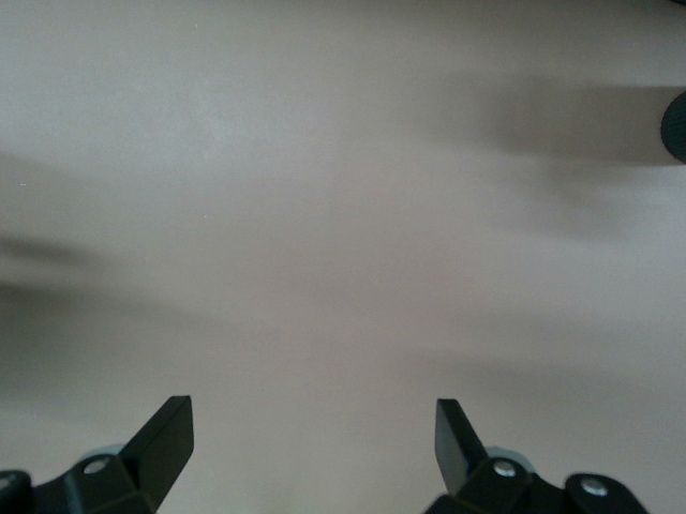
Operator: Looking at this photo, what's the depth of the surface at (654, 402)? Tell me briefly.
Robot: About 56.6 centimeters.
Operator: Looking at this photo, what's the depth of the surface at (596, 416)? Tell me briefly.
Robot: About 57.6 centimeters.
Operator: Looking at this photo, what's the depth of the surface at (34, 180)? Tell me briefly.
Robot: About 59.8 centimeters.
